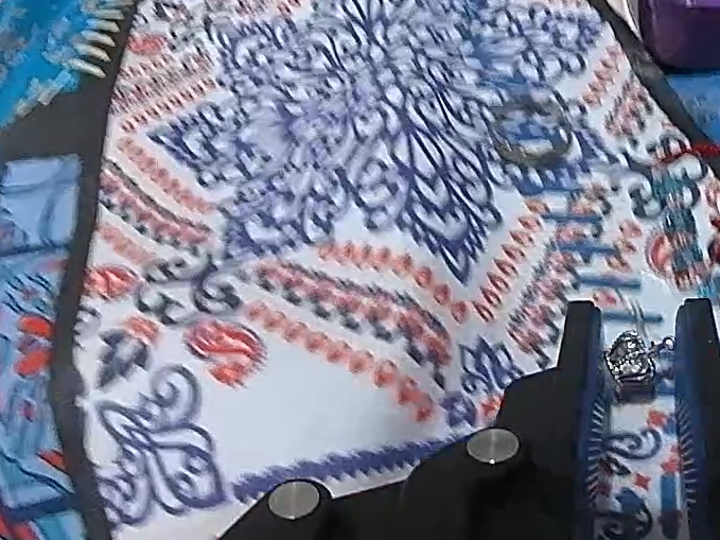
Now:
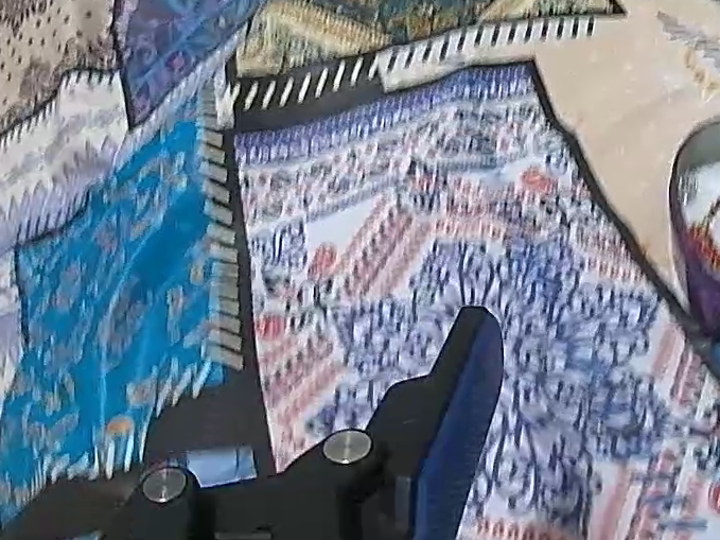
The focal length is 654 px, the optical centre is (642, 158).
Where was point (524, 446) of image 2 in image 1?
[402, 154]
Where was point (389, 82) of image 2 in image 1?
out of view
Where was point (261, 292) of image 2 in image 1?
[148, 13]
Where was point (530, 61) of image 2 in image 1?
out of view
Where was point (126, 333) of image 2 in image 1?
[2, 68]
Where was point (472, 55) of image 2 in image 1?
out of view
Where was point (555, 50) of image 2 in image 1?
out of view
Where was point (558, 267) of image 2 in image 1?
out of view
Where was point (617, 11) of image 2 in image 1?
out of view
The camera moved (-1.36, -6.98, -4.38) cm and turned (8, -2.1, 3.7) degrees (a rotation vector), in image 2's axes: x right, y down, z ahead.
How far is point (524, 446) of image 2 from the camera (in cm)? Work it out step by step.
In image 1: (402, 154)
Lens distortion: too large to triangulate
Depth by eye ~ 19.8 cm
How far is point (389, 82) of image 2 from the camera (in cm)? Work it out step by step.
In image 1: out of view, so can't triangulate
Depth by eye ~ 32.3 cm
